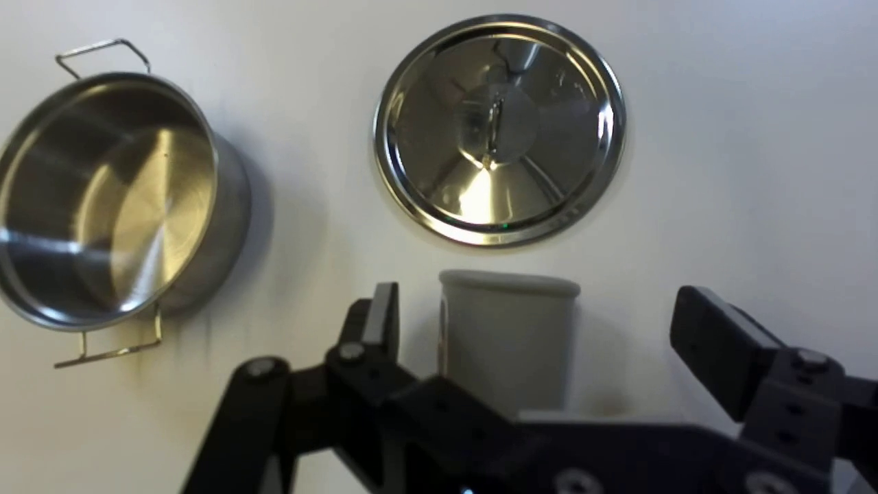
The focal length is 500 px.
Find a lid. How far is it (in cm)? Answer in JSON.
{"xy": [521, 144], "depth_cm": 19.9}
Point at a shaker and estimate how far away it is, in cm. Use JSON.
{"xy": [508, 337], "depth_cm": 15.0}
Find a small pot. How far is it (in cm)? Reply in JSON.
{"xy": [233, 213], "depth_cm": 19.8}
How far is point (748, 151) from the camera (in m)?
0.19
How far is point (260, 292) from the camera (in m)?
0.21
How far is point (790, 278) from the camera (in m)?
0.17
